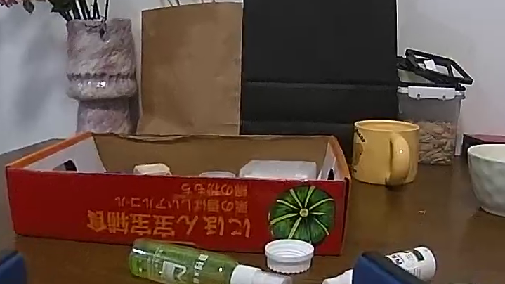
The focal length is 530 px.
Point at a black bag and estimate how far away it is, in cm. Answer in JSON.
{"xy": [321, 23], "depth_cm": 79.1}
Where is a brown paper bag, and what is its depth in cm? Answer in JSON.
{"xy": [188, 42], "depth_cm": 92.0}
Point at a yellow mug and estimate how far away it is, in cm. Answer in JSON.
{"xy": [387, 147], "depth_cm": 65.5}
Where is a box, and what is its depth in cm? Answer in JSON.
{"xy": [79, 188], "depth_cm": 47.5}
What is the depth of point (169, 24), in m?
0.939
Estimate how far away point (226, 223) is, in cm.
45.5
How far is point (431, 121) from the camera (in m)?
0.765
